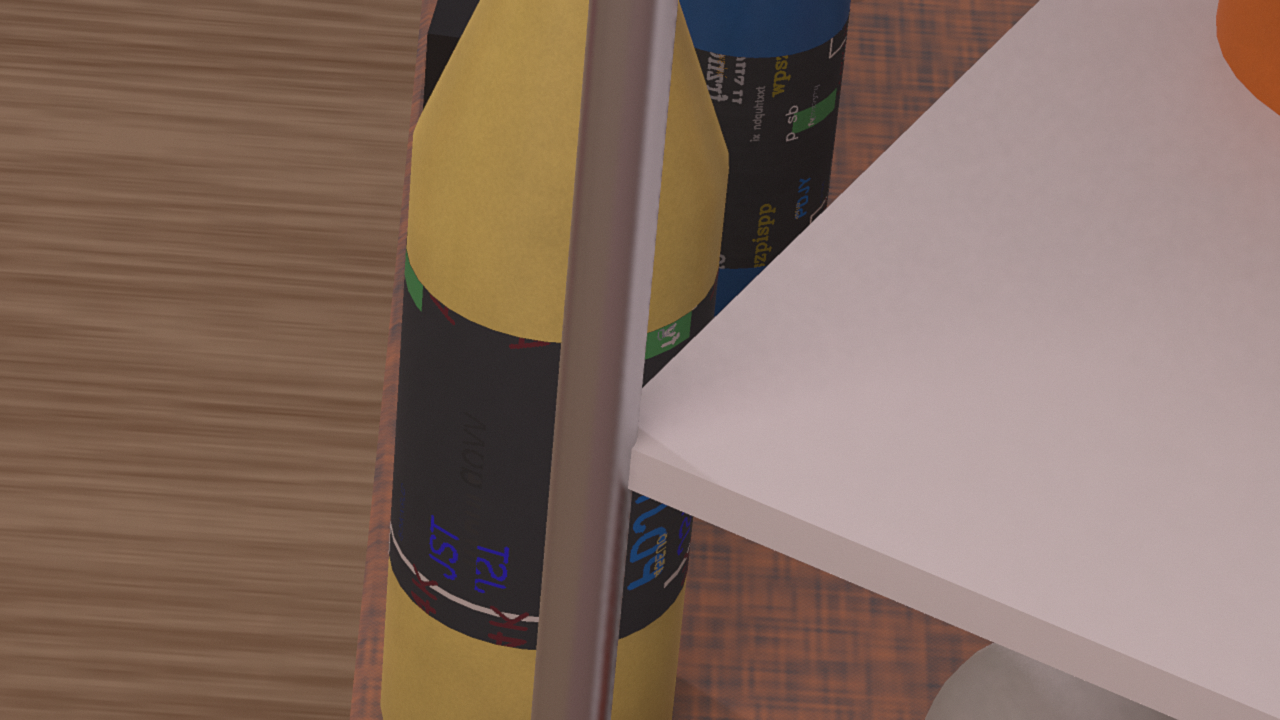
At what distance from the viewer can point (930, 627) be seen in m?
1.053

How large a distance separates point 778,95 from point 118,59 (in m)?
1.342

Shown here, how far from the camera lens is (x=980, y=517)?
790mm

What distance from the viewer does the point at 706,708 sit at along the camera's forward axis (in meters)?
1.027

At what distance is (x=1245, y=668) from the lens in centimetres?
76.4

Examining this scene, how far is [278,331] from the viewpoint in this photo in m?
2.243

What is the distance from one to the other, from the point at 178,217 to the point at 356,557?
0.851 ft

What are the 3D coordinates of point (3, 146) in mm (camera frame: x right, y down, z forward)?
(-299, -100, 2343)

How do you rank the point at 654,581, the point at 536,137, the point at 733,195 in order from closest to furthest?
the point at 536,137, the point at 654,581, the point at 733,195

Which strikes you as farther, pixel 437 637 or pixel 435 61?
pixel 435 61

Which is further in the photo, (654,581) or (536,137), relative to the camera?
(654,581)

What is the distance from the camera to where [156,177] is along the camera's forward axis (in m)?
2.332

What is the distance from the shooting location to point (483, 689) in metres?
0.984

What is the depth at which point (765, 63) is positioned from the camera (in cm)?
109.4

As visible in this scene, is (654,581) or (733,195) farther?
(733,195)

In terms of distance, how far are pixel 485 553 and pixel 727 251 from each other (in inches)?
7.03

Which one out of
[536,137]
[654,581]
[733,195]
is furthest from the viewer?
[733,195]

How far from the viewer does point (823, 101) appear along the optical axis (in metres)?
1.111

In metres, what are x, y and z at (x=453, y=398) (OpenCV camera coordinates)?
(-0.035, 0.007, 0.947)

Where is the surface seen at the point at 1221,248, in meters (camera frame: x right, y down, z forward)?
(0.100, -0.019, 0.855)

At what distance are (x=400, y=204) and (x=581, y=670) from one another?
151.8 cm

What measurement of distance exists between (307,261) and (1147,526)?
1516 millimetres

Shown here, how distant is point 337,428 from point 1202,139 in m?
1.330
